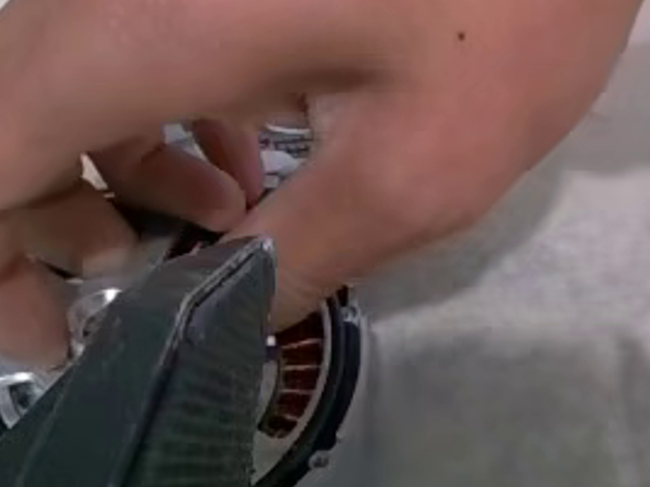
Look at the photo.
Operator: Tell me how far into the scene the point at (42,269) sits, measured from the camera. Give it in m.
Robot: 0.165m
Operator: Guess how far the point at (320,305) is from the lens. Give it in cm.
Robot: 16.4cm
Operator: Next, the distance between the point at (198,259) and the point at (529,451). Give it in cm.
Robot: 9.3cm
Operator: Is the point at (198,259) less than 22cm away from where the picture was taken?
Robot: Yep
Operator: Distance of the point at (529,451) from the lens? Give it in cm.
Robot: 16.7cm
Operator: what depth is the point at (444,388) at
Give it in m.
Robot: 0.177m
